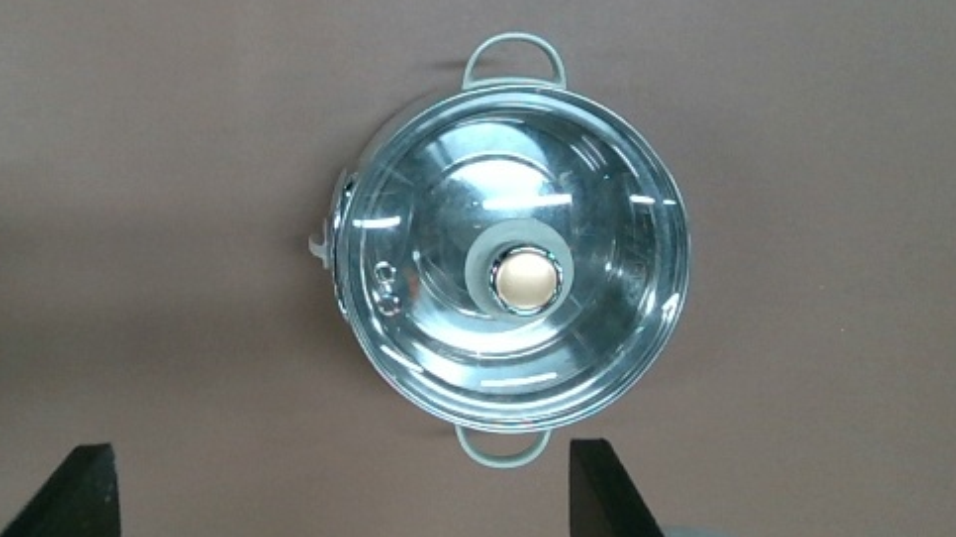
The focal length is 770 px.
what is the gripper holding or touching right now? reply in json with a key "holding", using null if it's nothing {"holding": null}
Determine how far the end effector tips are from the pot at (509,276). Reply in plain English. Straight-line range from the fingertips to the pot at (509,276): 32.8 cm.
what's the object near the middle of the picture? a pot with a clear lid
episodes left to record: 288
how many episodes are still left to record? 288 episodes
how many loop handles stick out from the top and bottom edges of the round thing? two
